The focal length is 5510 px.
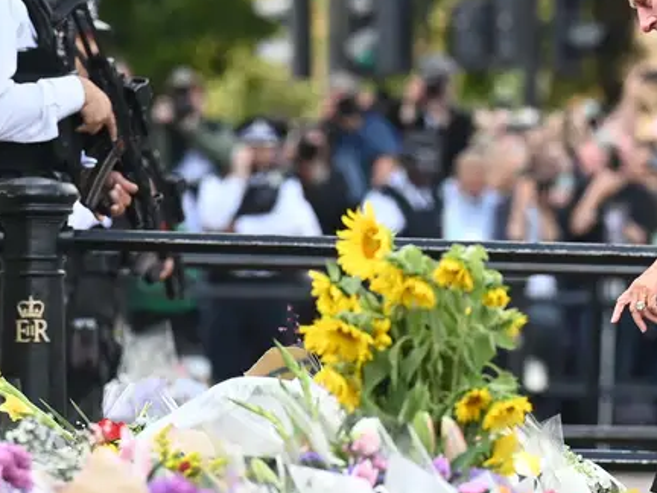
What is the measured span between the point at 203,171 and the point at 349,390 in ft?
90.2

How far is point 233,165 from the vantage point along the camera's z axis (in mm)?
36464

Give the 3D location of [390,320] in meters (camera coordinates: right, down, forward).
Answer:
(0.11, 0.13, 9.82)

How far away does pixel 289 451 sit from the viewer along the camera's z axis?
9953 mm

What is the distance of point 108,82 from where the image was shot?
53.3ft

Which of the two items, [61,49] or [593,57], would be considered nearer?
[61,49]

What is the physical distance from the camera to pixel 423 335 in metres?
9.80

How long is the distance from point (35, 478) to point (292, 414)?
985mm

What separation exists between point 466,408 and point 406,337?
186 mm

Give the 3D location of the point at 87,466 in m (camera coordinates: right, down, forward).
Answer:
(-0.38, 0.35, 8.69)

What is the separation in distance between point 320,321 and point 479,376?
305 mm

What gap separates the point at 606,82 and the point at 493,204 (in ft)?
80.2

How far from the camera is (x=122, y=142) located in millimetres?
16058

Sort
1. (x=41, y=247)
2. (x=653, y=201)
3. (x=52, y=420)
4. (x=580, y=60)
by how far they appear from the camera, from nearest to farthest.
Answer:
(x=52, y=420) → (x=41, y=247) → (x=653, y=201) → (x=580, y=60)

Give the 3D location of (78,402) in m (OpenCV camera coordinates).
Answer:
(-0.74, 0.46, 16.28)

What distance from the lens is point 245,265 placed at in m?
16.5

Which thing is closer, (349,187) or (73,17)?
(73,17)

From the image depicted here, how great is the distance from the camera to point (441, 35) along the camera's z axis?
71.5m

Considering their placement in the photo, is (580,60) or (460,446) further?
(580,60)

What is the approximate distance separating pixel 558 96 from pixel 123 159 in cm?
5072

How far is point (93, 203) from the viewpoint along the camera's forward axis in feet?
51.7

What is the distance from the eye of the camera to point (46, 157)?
1513 centimetres

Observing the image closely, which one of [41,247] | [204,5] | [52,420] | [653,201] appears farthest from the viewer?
[204,5]
